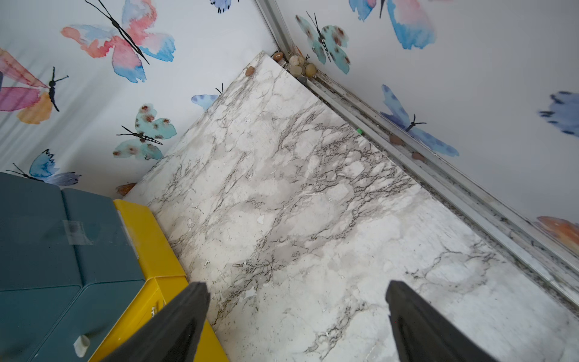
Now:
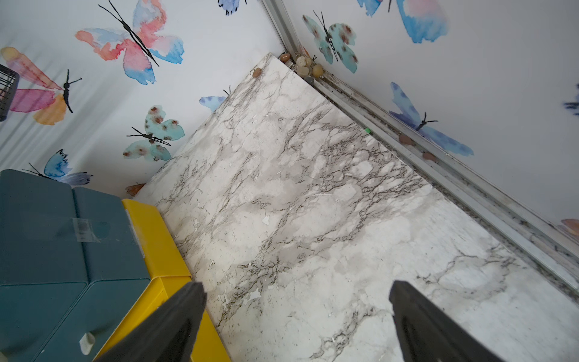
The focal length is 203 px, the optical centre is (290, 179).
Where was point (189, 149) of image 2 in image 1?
[181, 148]
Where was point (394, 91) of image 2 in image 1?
[385, 93]
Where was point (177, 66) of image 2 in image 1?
[168, 64]
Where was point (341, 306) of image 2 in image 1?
[334, 301]
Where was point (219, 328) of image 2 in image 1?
[215, 326]
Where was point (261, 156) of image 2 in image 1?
[255, 156]
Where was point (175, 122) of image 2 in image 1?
[166, 121]
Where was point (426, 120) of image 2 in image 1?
[415, 122]
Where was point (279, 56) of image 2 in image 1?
[272, 55]
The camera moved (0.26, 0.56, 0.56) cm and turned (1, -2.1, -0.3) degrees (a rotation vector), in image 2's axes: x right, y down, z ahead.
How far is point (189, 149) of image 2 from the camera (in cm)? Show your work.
Match in image 1: (181, 148)
Lens distortion: small
Without the rotation = (181, 148) rotated by (-1, 2.1, 0.3) degrees = (191, 152)
Shift in y = 152 − 149 = 3 px, too small to triangulate
Depth ≈ 49.9 cm
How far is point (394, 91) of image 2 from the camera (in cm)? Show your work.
Match in image 1: (385, 93)
Lens distortion: small
Without the rotation = (385, 93) rotated by (-1, 2.1, 0.3) degrees = (394, 96)
Shift in y = 96 − 91 = 5 px, too small to triangulate
Depth ≈ 30.8 cm
